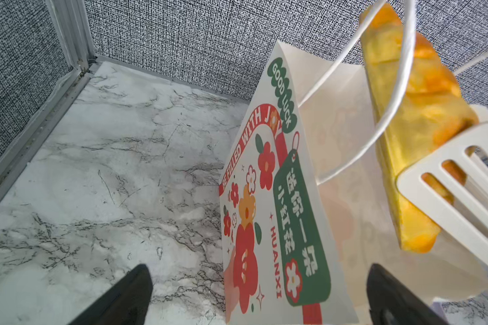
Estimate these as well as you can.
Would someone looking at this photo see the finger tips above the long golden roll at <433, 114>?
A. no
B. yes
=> A.
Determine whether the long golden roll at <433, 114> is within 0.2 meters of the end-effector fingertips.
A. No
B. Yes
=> B.
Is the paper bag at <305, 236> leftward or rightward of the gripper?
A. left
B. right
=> B.
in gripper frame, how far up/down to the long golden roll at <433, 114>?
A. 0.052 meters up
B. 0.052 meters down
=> A.
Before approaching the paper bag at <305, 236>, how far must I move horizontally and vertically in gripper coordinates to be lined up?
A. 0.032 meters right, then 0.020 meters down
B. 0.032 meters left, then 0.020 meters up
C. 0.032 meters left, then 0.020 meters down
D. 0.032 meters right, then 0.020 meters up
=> A.
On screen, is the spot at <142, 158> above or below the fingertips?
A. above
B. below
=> A.
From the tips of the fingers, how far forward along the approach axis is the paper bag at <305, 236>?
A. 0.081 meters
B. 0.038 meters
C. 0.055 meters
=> B.
